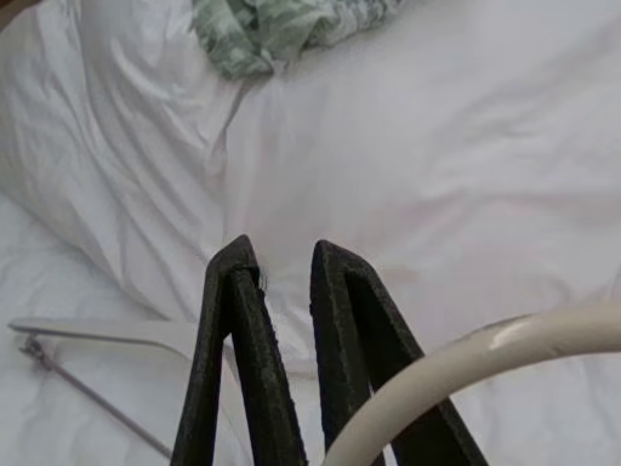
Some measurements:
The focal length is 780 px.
In camera coordinates, the point at (29, 191) has a depth of one hundred six centimetres.
Measured from the camera, the big white pillow located at (425, 123) is eighty-five centimetres away.
The segment joining the point at (556, 102) and the big white pillow located at (425, 123) has a length of sixteen centimetres.
Along the camera's viewing axis, the point at (450, 170) is eighty-five centimetres out.
Between the point at (450, 170) and the point at (16, 396), the distance is fifty-six centimetres.
The depth of the point at (221, 38) is eighty-five centimetres.
